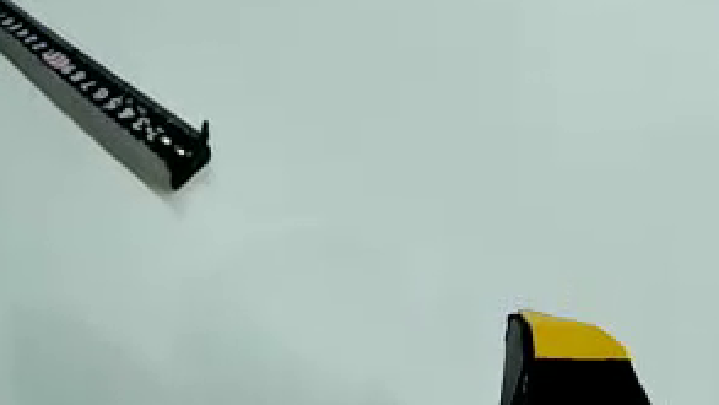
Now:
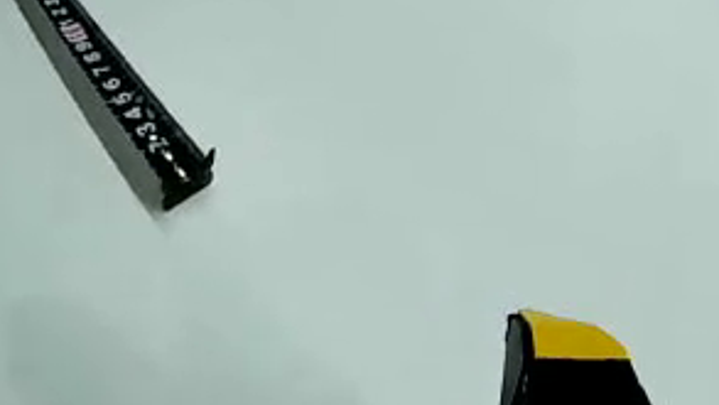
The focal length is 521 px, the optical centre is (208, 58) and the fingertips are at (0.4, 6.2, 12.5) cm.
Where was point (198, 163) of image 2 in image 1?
[195, 140]
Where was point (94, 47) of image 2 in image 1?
[78, 68]
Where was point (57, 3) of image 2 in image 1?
[36, 39]
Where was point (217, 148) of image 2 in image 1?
[208, 123]
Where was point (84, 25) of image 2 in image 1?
[65, 52]
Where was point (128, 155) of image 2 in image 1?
[128, 148]
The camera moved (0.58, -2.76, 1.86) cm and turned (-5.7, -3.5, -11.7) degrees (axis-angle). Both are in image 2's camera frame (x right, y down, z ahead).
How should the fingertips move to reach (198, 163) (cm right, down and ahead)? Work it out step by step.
In image 1: (195, 140)
Lens distortion: small
Corrected for the turn = (195, 140) rotated by (5.7, 3.5, 11.7) degrees = (216, 87)
Disparity in y = 87 - 163 = -76 px
Pixels from centre = 87 - 58 = 29 px
Depth = (focal length · move down - pixels from centre · move ahead) / disparity = (521 · (-2.76) - 29 · 1.86) / (-76) = (-1437.96 - 53.94) / (-76) = -1491.9 / (-76) = 19.6 cm
Right of the camera = (x - centre x) · depth / focal length = (198 - 208) · 19.6 / 521 = -0.4 cm
Down from the camera = (y - centre y) · depth / focal length = (163 - 58) · 19.6 / 521 = 4.0 cm
From the fingertips = (right, down, depth) - fingertips = (-0.4, 4.0, 19.6) - (0.4, 6.2, 12.5) = (-0.8, -2.2, 7.1) cm
Is that point where the fingertips would close? no
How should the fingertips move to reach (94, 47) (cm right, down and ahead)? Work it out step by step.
In image 1: (78, 68)
Lens distortion: small
Corrected for the turn = (78, 68) rotated by (5.7, 3.5, 11.7) degrees = (116, -7)
Disparity in y = -7 - 47 = -54 px
Pixels from centre = -7 - 58 = -65 px
Depth = (focal length · move down - pixels from centre · move ahead) / disparity = (521 · (-2.76) - (-65) · 1.86) / (-54) = (-1437.96 - (-120.9)) / (-54) = -1317.06 / (-54) = 24.4 cm
Right of the camera = (x - centre x) · depth / focal length = (94 - 208) · 24.4 / 521 = -5.3 cm
Down from the camera = (y - centre y) · depth / focal length = (47 - 58) · 24.4 / 521 = -0.5 cm
From the fingertips = (right, down, depth) - fingertips = (-5.3, -0.5, 24.4) - (0.4, 6.2, 12.5) = (-5.7, -6.7, 11.9) cm
Is that point where the fingertips would close? no
